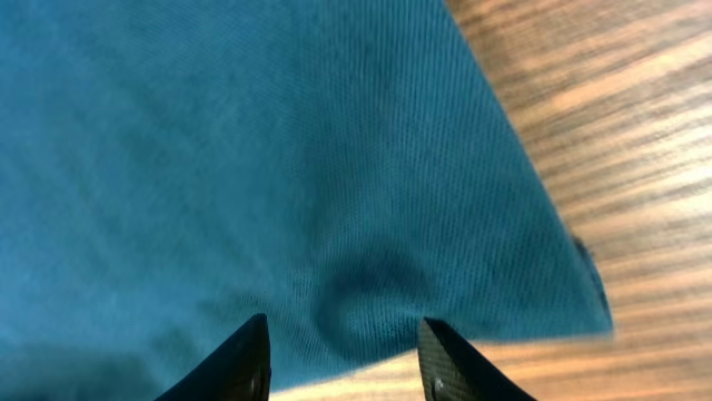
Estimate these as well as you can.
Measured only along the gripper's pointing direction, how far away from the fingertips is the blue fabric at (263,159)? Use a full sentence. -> In the pointing direction, the distance still to close between the jaws and the blue fabric at (263,159) is 0.7 in.
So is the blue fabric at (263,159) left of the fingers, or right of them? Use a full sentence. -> The blue fabric at (263,159) lies to the gripper's left.
